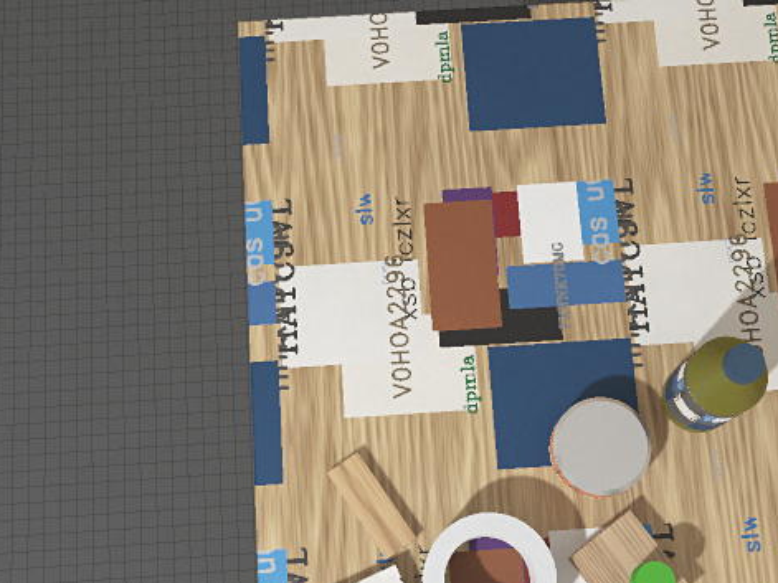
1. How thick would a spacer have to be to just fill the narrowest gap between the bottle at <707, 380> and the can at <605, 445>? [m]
0.029 metres
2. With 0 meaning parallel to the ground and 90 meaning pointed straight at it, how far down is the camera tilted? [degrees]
76 deg
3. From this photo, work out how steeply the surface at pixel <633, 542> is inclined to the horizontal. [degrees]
0 deg
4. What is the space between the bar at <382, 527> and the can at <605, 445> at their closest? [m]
0.135 metres
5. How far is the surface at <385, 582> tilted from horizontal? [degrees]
0 deg
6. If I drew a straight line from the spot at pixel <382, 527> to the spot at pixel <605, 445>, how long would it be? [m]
0.205 metres
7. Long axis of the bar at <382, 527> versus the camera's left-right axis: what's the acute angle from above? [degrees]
55 deg
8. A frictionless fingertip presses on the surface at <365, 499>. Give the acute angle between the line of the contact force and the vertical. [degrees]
0 deg
